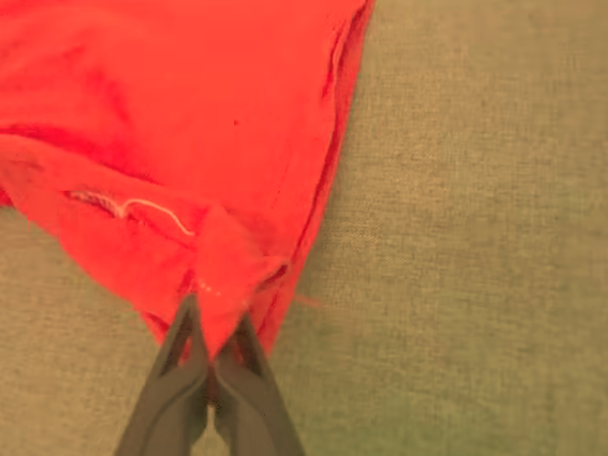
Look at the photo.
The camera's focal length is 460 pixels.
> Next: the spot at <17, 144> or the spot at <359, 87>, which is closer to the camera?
spot at <17, 144>
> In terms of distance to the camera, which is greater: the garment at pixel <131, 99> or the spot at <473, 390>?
garment at pixel <131, 99>
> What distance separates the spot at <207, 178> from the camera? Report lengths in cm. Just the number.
16.7
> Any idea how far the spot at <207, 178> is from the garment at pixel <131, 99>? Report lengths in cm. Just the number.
5.5
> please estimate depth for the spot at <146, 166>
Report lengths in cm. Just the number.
17.2
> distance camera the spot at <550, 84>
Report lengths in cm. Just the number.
19.3
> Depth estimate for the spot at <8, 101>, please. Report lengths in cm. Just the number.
18.9
